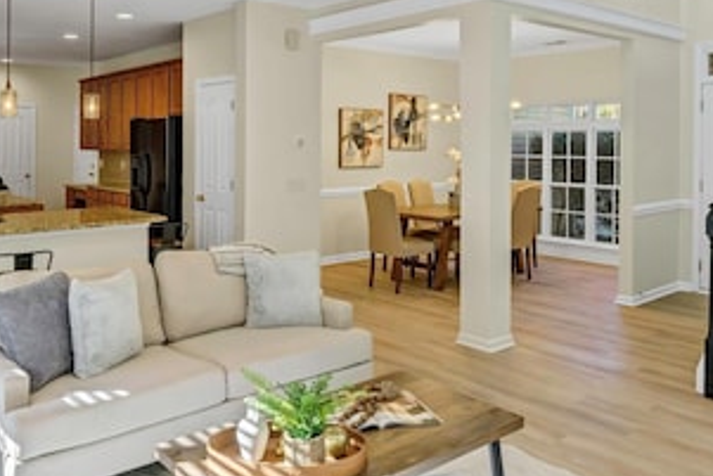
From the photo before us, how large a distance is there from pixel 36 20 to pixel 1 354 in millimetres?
4534

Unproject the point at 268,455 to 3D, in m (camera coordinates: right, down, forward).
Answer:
(-0.29, 0.68, 2.23)

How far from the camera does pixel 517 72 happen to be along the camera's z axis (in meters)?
9.17

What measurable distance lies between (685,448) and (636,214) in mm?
3285

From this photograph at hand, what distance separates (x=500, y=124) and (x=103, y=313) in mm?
3033

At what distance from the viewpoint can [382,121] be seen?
8604mm

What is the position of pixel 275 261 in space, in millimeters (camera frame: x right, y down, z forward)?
(-448, 116, 3704)

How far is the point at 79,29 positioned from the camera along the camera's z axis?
6618mm

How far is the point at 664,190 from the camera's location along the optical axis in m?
6.80

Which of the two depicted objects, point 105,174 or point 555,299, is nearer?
point 555,299

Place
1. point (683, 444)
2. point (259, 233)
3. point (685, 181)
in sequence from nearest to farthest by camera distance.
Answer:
point (683, 444) < point (259, 233) < point (685, 181)

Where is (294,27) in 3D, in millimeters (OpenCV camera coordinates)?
(-549, -1840, 5786)

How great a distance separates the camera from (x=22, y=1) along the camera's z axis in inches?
210

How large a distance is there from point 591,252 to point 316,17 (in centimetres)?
477

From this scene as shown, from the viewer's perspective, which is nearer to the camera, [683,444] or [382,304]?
[683,444]

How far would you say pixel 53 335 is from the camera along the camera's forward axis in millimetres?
2820

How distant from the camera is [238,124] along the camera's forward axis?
565 centimetres

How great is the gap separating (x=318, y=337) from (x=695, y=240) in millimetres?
4857

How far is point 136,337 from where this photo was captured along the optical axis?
307cm

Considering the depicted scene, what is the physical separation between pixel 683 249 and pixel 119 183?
6.64 m

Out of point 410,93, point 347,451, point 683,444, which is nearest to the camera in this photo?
point 347,451

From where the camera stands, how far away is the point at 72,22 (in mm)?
6242

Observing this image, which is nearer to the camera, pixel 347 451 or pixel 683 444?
pixel 347 451
